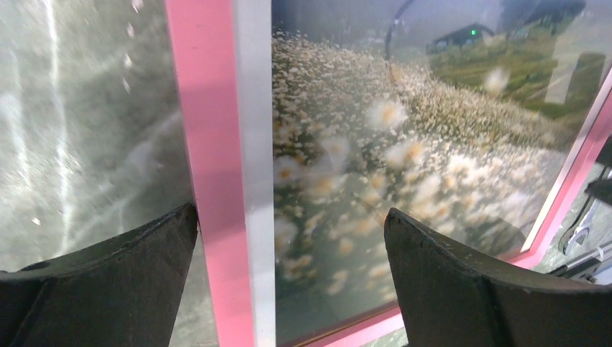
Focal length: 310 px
<question>how far away is the point at (251, 222) from the camera in this shot</question>
<answer>6.1 inches</answer>
<question>Roughly how far is the point at (248, 30) from the point at (251, 222) in the actual scene?</question>
<answer>3.4 inches</answer>
<question>The point at (494, 316) and the point at (342, 98): distance?</question>
<answer>4.4 inches</answer>
<question>Report the point-to-point distance between the point at (85, 309) and the point at (447, 185).</question>
<answer>8.5 inches</answer>
<question>how about the point at (342, 98), is it farther than 2.8 inches from the camera
Return a boolean.</question>
<answer>true</answer>
